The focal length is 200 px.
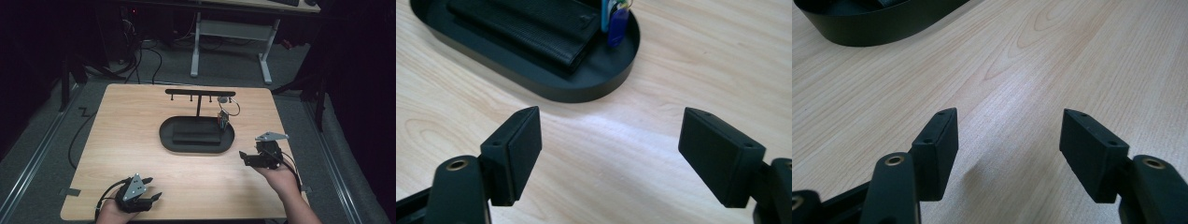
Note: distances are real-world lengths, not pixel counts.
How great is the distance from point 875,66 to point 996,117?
0.12 m

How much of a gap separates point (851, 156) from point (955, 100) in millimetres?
75

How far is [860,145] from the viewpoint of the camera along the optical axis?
0.428ft

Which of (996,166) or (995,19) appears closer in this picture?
(996,166)

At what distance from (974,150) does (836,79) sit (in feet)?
0.45

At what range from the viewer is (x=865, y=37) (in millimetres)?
183

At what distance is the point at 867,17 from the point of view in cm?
16.9

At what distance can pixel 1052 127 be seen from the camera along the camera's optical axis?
0.13 meters

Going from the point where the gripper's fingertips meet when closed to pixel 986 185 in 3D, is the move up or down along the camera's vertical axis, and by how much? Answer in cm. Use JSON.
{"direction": "down", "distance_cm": 3.4}

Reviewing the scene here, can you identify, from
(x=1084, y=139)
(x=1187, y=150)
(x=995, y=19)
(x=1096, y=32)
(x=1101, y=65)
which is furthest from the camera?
(x=995, y=19)

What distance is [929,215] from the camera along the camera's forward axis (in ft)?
0.34

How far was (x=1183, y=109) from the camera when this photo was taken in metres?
0.13

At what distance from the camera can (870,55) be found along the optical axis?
0.18 m

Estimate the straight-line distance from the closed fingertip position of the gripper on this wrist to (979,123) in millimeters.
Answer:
27

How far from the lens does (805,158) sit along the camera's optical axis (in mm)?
127

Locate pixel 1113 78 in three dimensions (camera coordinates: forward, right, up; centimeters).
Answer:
(14.8, 9.2, 2.5)

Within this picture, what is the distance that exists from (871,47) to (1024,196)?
188 millimetres

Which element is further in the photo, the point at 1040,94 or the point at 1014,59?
the point at 1014,59

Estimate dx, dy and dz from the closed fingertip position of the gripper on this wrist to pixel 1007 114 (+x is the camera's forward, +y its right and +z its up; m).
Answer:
(0.024, 0.001, 0.005)

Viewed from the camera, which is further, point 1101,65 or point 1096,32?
point 1096,32

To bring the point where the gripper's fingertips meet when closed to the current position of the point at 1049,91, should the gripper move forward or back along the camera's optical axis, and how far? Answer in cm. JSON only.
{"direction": "forward", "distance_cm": 3.2}

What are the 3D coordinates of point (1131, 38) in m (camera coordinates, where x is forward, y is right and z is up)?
(0.171, 0.122, 0.062)

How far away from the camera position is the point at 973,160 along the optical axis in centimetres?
11.9

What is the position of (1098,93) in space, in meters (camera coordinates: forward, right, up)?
(0.140, 0.077, 0.013)

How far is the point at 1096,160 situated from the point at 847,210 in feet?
0.27

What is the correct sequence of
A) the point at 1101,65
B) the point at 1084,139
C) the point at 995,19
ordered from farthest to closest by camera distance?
the point at 995,19, the point at 1101,65, the point at 1084,139

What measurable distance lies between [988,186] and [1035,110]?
2.29 inches
